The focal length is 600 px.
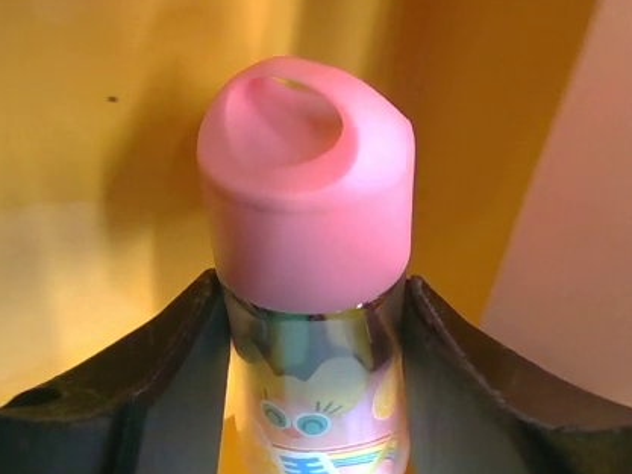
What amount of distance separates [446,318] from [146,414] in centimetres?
5.6

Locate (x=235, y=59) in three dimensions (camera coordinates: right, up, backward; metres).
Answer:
(-0.019, 0.042, -0.141)

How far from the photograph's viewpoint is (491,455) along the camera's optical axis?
6.8 centimetres

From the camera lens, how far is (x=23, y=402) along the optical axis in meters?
0.07

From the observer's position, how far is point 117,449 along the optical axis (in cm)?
6.3

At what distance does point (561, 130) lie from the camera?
11.4cm

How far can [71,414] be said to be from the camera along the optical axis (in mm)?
64

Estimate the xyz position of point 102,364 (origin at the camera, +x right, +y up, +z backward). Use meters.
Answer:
(-0.031, -0.018, -0.087)

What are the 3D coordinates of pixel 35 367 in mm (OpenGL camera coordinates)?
(-75, -35, -162)

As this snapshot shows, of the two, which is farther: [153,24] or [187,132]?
[187,132]

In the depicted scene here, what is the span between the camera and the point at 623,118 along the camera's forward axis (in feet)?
0.34

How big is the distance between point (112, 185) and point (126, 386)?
0.08m

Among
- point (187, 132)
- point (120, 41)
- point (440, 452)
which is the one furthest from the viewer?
point (187, 132)

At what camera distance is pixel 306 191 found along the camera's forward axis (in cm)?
9.9

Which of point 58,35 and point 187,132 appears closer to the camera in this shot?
point 58,35

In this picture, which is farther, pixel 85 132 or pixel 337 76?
pixel 85 132

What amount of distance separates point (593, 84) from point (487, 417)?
6.8cm

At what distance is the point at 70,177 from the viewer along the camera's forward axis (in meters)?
0.13

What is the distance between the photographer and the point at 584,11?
4.23 inches

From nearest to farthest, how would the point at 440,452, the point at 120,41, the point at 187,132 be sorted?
the point at 440,452
the point at 120,41
the point at 187,132

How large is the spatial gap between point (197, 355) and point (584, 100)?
0.08 meters

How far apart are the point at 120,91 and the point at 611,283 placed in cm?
10.9

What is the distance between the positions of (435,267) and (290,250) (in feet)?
0.27
